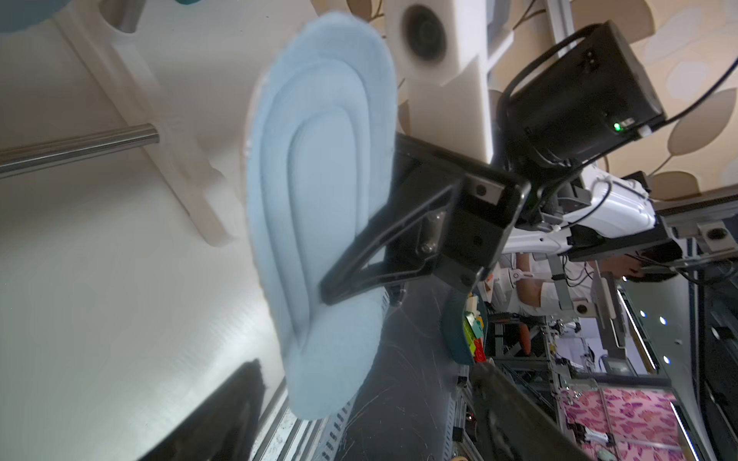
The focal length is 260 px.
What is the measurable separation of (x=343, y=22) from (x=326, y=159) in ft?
0.120

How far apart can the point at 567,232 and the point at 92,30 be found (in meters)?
0.592

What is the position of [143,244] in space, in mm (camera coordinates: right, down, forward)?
(-211, 13, 240)

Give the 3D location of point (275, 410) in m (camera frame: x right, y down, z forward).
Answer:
(-0.111, 0.200, 0.305)

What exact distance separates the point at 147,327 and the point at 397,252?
23.8 centimetres

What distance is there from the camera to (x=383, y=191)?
12.3 centimetres

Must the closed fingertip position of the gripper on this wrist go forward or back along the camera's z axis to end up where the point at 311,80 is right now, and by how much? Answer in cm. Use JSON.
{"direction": "back", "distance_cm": 2.6}

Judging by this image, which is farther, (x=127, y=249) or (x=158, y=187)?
(x=158, y=187)

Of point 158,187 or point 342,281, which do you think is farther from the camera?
point 158,187

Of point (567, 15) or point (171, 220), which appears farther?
point (567, 15)

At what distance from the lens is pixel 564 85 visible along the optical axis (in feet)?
0.492

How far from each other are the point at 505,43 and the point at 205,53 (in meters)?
0.369

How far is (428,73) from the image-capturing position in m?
0.108

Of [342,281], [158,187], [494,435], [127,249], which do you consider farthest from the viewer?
[158,187]

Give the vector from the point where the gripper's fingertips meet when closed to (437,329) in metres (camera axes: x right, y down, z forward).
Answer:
(0.191, 0.206, 0.613)

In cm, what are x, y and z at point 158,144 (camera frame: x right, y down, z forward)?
(-20.0, -7.6, 24.4)

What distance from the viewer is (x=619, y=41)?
0.134 metres

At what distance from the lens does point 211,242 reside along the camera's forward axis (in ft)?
0.927

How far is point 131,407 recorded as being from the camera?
211 millimetres

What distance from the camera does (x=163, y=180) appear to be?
263mm

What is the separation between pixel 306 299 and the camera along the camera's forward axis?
11.0 cm

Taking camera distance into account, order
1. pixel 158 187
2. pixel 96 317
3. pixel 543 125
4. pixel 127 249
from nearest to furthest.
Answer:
pixel 543 125, pixel 96 317, pixel 127 249, pixel 158 187

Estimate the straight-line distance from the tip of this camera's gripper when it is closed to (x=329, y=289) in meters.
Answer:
0.037

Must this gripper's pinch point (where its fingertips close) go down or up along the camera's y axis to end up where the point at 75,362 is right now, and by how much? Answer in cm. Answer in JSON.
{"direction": "down", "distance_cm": 4.3}

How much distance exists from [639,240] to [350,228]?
1.425 ft

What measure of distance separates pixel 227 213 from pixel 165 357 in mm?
135

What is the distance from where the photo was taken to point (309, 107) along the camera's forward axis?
0.073 m
